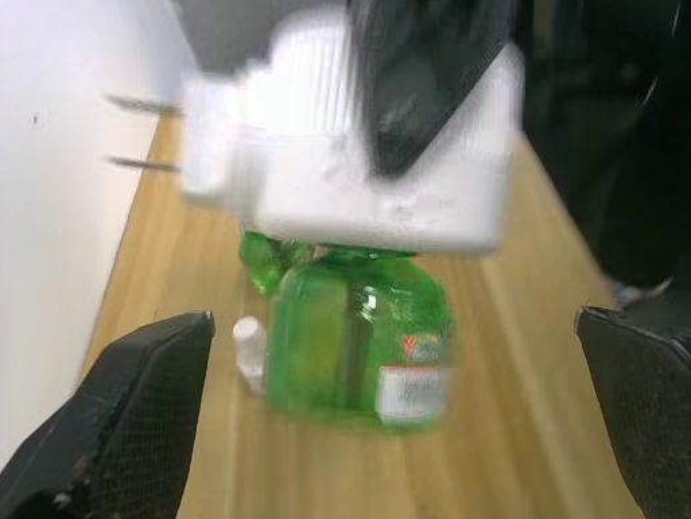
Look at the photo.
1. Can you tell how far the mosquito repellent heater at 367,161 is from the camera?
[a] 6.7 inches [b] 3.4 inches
b
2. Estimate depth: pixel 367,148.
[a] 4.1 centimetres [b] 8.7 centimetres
b
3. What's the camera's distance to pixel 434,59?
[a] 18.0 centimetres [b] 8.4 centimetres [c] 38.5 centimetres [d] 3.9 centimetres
b
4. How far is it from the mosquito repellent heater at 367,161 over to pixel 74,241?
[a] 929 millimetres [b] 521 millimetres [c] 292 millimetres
c
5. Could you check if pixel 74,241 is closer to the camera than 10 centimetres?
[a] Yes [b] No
b
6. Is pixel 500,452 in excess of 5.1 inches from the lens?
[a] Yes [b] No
a
